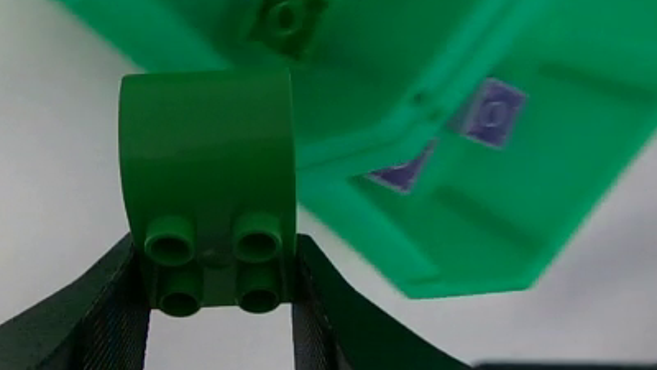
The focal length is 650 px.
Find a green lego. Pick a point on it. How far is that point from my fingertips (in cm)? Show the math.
Where the fingertips would meet: at (221, 240), depth ≈ 14.9 cm
Green lego: at (207, 135), depth ≈ 11.2 cm
Forward = object depth - fingertip depth = 11.2 - 14.9 = -3.7 cm
Right of the fingertips ≈ -0.1 cm
Down from the fingertips ≈ -2.3 cm
Distance = √(forward² + right² + down²) = √((-3.7)² + (-0.1)² + (-2.3)²) = 4.4 cm
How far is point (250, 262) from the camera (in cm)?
11.7
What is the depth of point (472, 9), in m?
0.221
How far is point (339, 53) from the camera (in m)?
0.270
